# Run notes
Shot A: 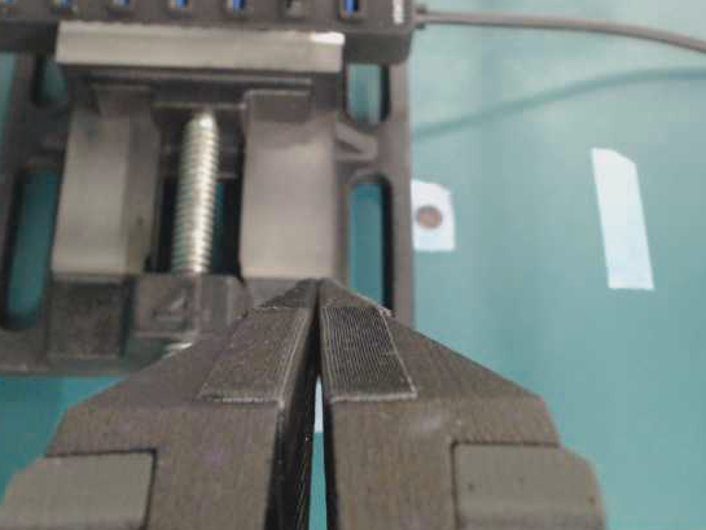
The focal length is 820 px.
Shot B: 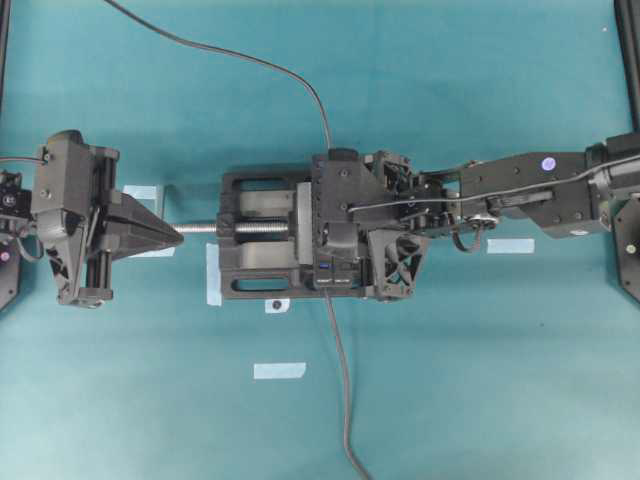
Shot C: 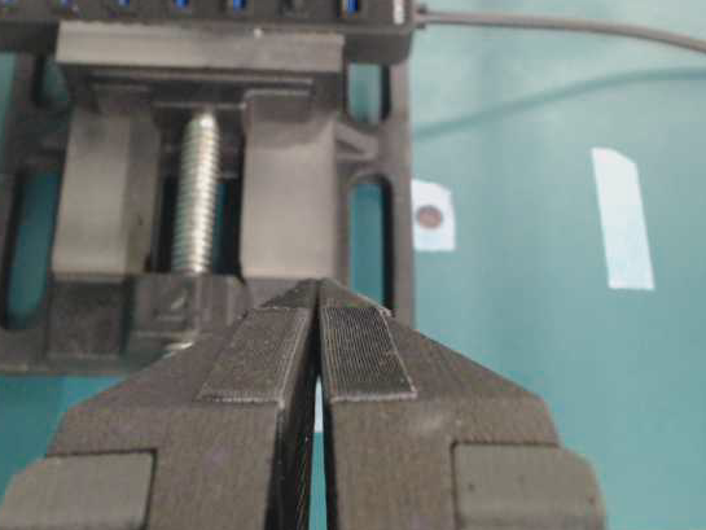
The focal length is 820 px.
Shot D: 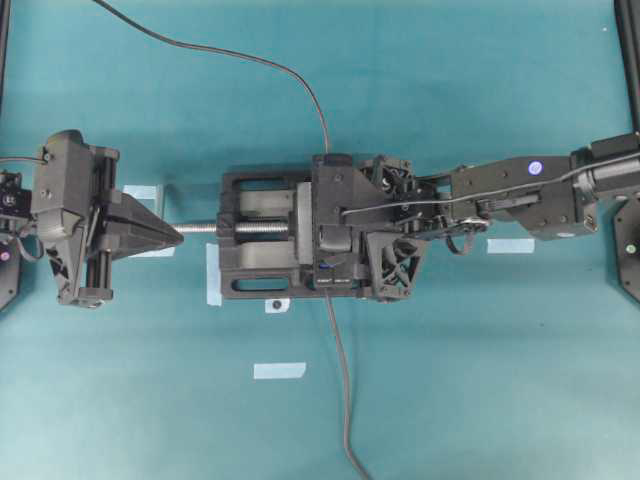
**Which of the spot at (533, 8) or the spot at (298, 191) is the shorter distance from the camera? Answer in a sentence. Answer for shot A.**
Pretty sure it's the spot at (298, 191).

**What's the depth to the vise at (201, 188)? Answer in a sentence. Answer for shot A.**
I'd say 11.2 inches.

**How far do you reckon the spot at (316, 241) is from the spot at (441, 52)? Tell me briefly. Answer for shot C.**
Close to 4.8 inches.

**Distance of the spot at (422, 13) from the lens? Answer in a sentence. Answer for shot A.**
It's about 12.5 inches away.

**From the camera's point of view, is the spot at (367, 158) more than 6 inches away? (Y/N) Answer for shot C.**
Y

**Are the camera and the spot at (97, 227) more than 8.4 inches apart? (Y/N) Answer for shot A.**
Y

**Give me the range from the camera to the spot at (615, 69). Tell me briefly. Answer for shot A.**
14.5 inches, roughly.

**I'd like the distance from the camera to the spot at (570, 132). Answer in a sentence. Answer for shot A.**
The camera is 13.9 inches from the spot at (570, 132).

